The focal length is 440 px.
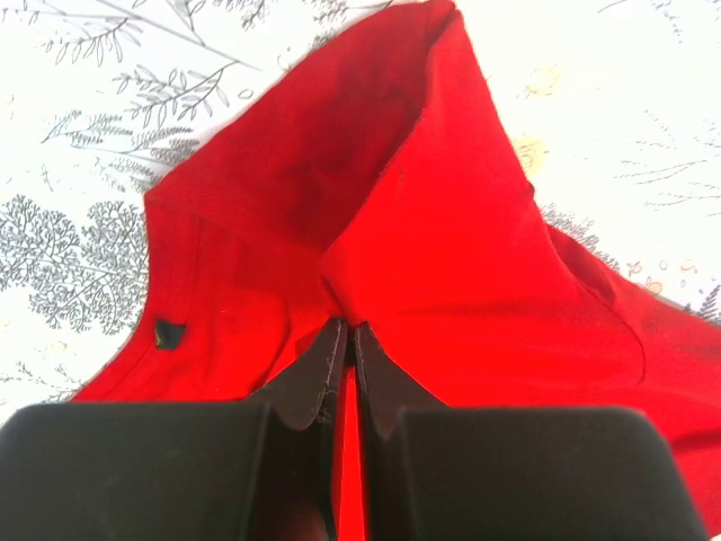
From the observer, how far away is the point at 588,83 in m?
0.208

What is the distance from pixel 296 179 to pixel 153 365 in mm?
135

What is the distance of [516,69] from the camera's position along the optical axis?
20.0cm

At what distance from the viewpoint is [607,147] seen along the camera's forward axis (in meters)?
0.226

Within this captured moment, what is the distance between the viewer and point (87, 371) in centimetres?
24.8

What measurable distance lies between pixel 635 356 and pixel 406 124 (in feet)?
0.676

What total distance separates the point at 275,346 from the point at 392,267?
8.3 cm

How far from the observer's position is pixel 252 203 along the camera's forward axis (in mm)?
208

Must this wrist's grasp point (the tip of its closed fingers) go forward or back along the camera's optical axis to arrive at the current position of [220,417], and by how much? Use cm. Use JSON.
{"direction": "back", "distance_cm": 11.3}

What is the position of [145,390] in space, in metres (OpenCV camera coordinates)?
(-0.118, 0.066, 0.251)

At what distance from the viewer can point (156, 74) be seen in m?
0.179

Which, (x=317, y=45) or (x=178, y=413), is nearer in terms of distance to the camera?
(x=178, y=413)

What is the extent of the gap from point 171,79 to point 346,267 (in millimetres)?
107

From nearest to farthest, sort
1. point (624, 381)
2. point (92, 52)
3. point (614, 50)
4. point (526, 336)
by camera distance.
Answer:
1. point (92, 52)
2. point (614, 50)
3. point (526, 336)
4. point (624, 381)

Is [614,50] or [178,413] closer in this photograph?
[178,413]

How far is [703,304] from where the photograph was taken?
0.296 metres

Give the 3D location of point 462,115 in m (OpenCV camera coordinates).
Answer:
(0.050, -0.071, 0.197)

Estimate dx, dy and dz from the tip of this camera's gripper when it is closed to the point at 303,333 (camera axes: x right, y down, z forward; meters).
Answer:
(-0.025, 0.014, 0.095)

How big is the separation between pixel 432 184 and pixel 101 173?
0.489 feet

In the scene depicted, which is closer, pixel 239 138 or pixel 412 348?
pixel 239 138

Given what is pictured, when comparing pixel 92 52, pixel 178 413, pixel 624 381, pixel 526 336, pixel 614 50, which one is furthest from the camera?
pixel 624 381

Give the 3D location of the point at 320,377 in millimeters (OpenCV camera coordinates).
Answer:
(-7, 22, 94)

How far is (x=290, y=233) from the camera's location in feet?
0.704

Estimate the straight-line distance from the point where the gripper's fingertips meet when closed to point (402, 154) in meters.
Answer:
0.088

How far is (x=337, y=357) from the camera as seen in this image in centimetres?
11.1

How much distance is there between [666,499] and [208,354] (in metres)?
0.241

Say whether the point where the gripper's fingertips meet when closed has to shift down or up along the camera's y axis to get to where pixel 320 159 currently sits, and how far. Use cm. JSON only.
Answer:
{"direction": "up", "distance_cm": 7.1}
